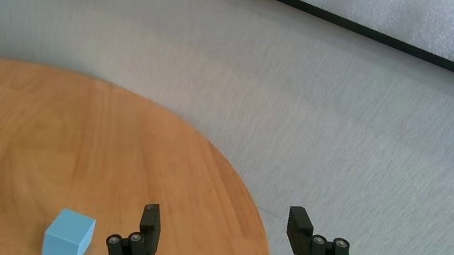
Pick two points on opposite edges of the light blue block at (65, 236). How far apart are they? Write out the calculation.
Physical span ≈ 3.6 cm
Endpoints: (47, 229), (88, 245)
Span in the image = √((88 - 47)² + (245 - 229)²) = 44 px
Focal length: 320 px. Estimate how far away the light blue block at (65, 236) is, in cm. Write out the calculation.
Distance = focal length · physical span / span in the image = 320 · 3.6 / 44 = 26.2 cm
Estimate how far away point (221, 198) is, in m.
0.409
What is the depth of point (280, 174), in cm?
57.4
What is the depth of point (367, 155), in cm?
51.8
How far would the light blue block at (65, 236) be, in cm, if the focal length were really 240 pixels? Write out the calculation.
Distance = focal length · physical span / span in the image = 240 · 3.6 / 44 = 19.6 cm
